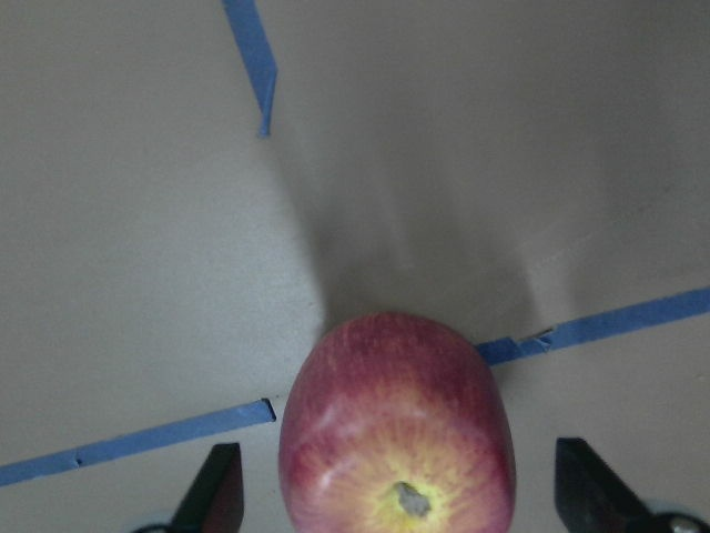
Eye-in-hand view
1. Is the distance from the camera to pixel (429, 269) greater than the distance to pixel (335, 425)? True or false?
true
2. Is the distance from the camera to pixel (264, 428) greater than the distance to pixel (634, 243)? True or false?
true
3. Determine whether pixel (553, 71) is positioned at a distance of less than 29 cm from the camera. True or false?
true
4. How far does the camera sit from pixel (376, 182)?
17.2 cm
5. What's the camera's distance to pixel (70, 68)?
17.0 cm
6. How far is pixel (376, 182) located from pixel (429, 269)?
3.6 cm
